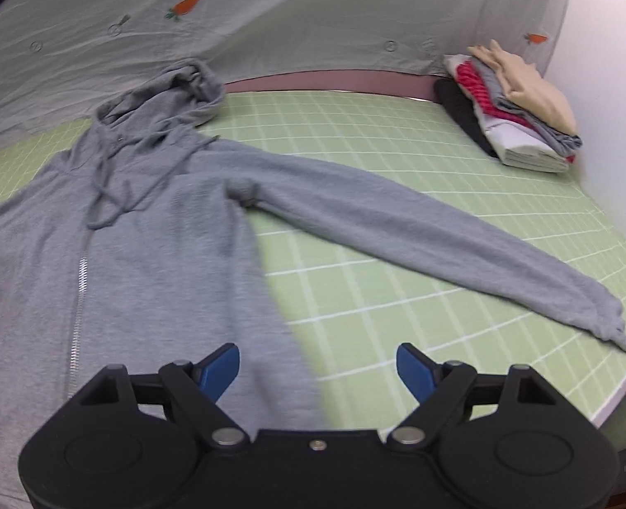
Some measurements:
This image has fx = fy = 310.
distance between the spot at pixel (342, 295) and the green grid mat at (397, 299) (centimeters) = 4.6
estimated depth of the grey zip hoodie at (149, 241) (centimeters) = 24.2
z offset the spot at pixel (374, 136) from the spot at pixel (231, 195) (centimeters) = 17.2
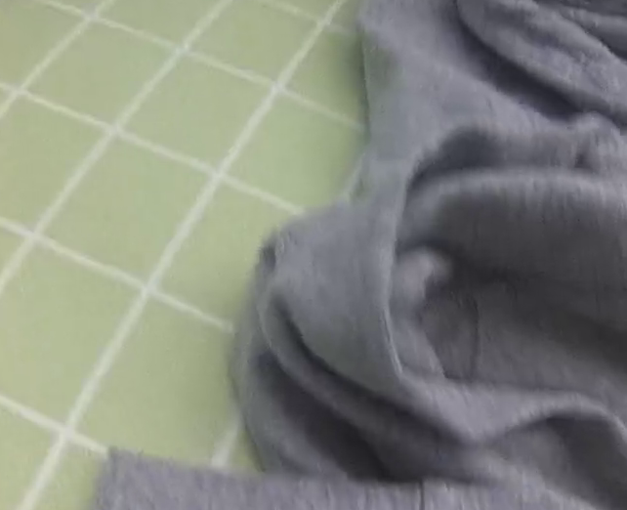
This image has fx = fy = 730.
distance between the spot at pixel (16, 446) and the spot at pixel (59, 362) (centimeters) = 2.6
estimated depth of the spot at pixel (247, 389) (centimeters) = 18.7
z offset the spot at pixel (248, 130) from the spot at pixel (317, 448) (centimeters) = 6.8
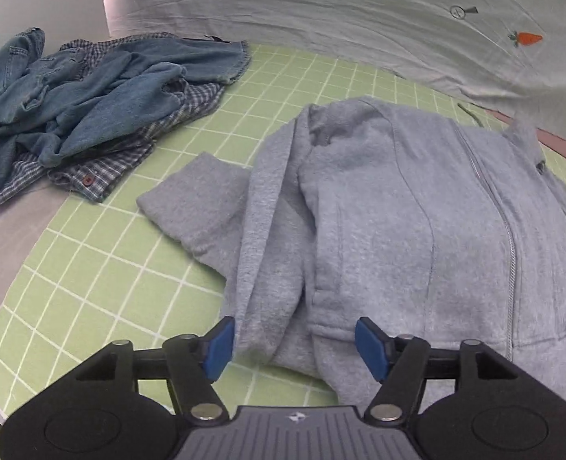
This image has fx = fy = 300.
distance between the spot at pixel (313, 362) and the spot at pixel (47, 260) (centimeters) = 26.1
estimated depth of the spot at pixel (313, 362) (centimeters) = 17.6
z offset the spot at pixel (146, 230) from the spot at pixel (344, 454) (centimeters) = 21.2
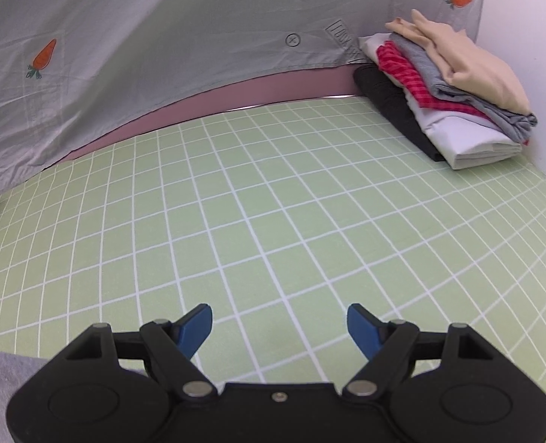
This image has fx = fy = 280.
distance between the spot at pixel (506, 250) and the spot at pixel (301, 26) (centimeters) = 49.3
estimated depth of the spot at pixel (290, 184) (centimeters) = 30.6
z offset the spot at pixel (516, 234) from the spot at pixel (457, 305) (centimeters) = 5.0
